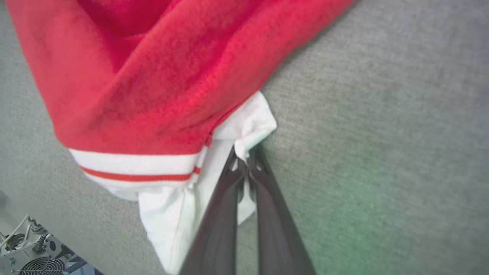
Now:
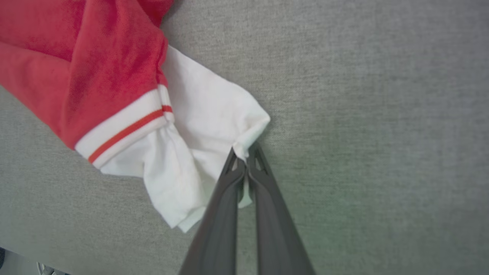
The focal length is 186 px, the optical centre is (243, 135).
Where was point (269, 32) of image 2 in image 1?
[442, 129]
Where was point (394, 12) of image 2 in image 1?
out of view
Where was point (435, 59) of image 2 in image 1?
out of view
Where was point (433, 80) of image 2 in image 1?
out of view
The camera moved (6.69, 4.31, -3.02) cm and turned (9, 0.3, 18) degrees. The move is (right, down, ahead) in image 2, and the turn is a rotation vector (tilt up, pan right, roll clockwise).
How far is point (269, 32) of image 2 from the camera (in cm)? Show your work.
Match in image 1: (442, 129)
Lens distortion: too large to triangulate
Depth by eye ≈ 10.7 cm
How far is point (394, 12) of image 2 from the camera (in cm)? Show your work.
Match in image 1: out of view, so can't triangulate
Depth by eye ≈ 9.3 cm
